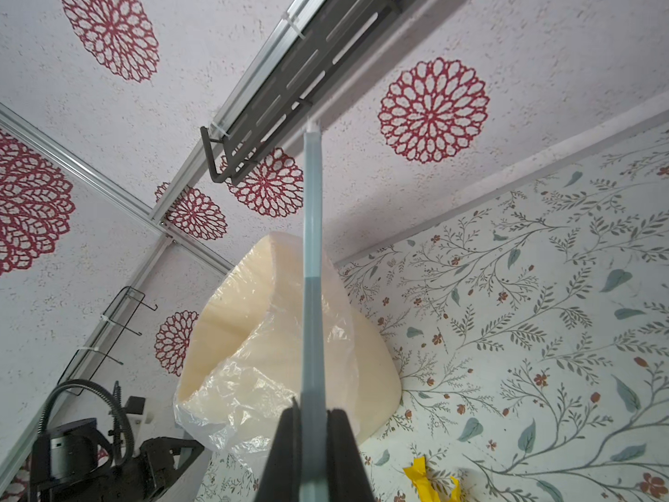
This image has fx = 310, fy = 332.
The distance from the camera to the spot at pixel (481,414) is 382 millimetres.
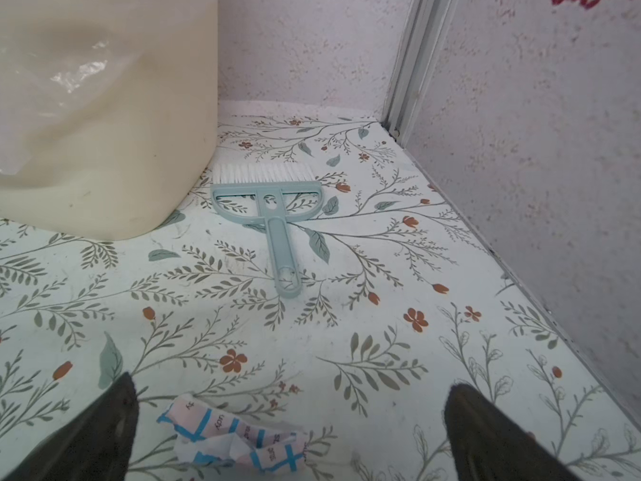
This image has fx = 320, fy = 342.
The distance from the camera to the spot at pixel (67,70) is 148 millimetres.
